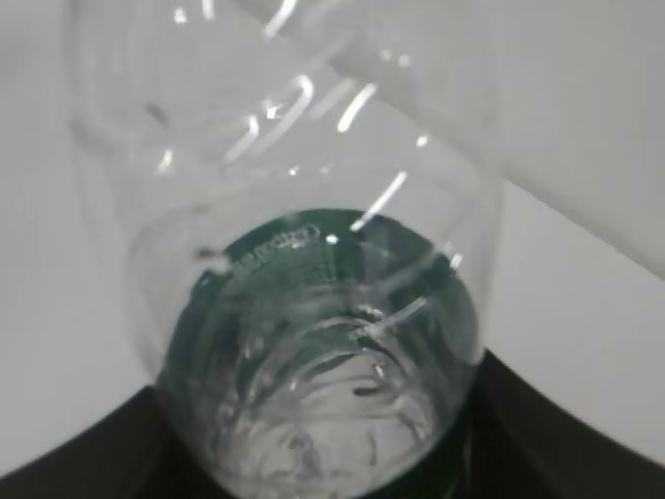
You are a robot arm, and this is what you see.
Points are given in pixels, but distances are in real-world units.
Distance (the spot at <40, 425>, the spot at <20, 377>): 27mm
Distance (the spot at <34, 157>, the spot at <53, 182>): 23mm
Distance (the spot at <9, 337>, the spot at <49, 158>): 130mm
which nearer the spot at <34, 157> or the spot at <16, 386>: The spot at <16, 386>
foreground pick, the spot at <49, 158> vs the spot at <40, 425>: The spot at <40, 425>
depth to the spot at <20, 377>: 254mm
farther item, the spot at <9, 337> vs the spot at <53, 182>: The spot at <53, 182>
